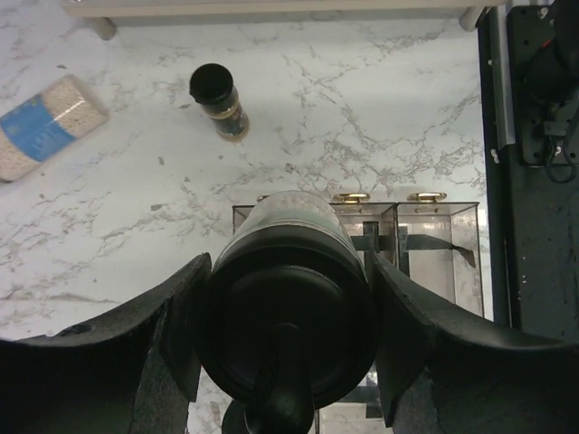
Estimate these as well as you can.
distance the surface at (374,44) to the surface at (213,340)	0.432 m
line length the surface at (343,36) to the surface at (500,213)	0.285 m
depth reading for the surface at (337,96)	0.428 m
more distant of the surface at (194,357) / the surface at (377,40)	the surface at (377,40)
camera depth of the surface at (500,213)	0.403 m
